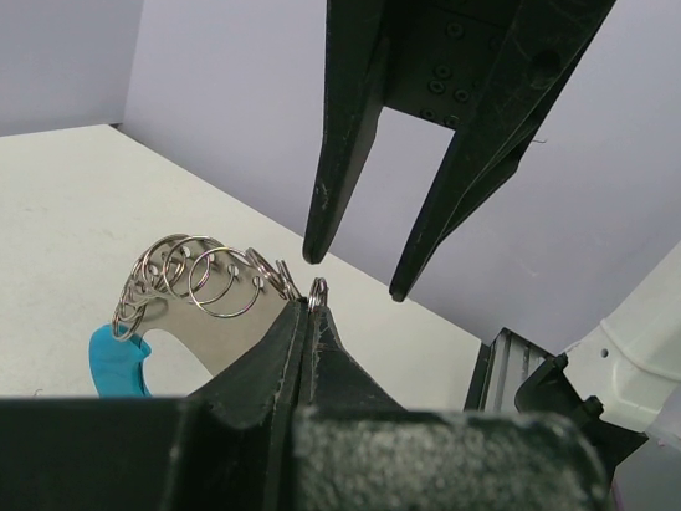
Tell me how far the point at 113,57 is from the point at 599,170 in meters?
0.741

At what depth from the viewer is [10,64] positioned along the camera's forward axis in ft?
2.069

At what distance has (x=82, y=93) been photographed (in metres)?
0.758

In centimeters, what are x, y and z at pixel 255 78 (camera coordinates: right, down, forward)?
(-13.1, -27.1, 74.7)

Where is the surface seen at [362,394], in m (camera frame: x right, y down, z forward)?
(0.004, 0.023, 0.081)

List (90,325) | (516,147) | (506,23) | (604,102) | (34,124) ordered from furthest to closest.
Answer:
(34,124), (604,102), (90,325), (516,147), (506,23)

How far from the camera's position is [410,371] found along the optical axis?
0.569 metres

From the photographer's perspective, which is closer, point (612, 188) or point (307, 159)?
point (612, 188)

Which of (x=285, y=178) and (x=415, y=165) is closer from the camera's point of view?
(x=415, y=165)

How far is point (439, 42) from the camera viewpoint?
164 mm

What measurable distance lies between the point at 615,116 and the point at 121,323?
612 millimetres

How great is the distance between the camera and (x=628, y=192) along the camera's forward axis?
0.610 m

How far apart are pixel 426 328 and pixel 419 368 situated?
9.2cm

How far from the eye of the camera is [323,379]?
3.43 inches

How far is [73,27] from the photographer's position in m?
0.686

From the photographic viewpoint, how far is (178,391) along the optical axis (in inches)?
16.52

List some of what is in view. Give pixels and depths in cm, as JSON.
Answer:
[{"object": "coil", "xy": [196, 274], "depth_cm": 15.7}]

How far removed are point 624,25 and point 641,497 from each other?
1.724 feet
